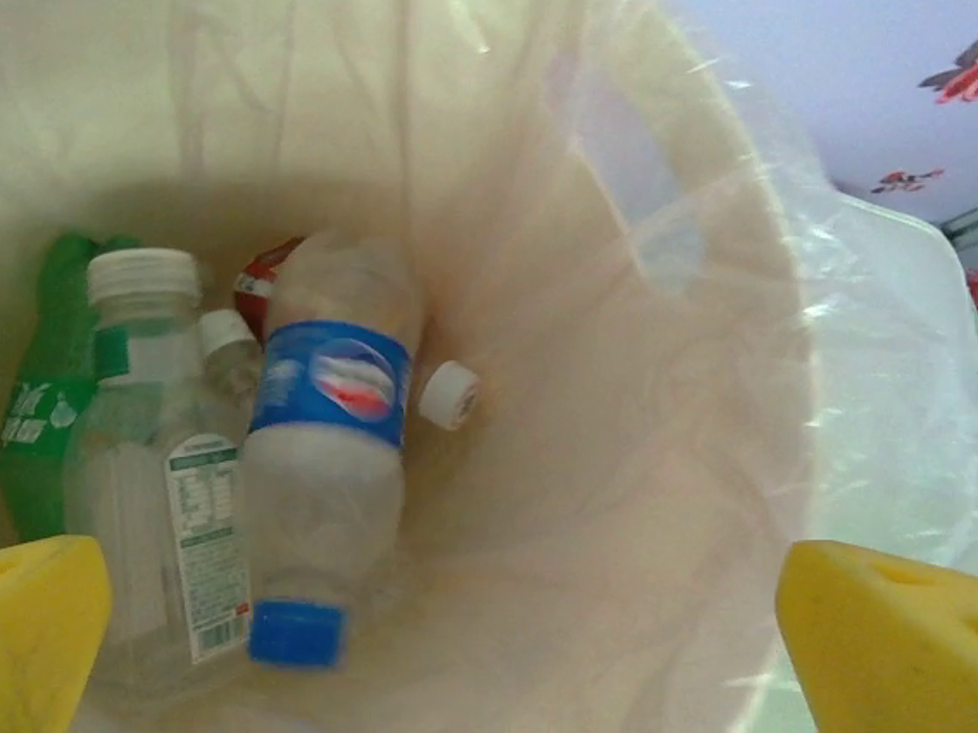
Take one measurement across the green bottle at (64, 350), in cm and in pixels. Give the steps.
Real size ≈ 12.5 cm
Edge pixels: (17, 531), (94, 241)
Size in the image = sqrt((94 - 17)^2 + (531 - 241)^2) = 300 px
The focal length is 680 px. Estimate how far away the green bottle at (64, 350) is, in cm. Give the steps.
Distance = focal length * real size / size in the image = 680 * 12.5 / 300 = 28.3 cm
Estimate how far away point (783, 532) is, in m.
0.149
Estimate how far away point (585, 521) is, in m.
0.223
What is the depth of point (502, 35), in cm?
22.7
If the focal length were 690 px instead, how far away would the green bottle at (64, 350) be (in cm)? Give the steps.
Distance = focal length * real size / size in the image = 690 * 12.5 / 300 = 28.8 cm
